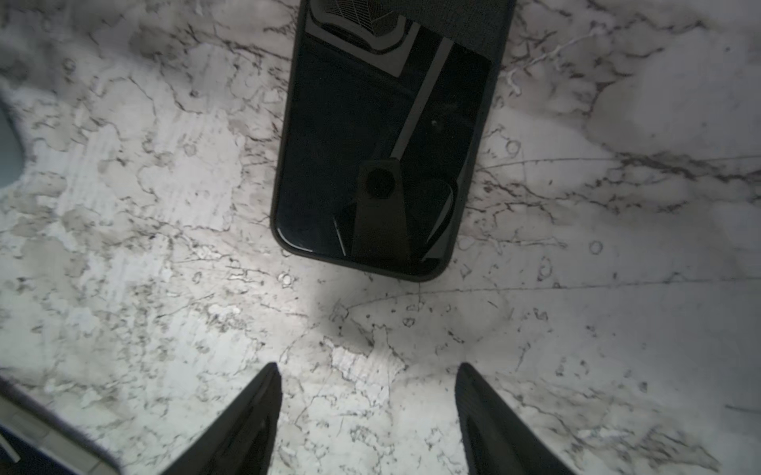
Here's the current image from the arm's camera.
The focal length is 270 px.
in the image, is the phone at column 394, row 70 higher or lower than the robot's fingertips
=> higher
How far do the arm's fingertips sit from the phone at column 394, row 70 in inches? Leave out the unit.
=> 4.3
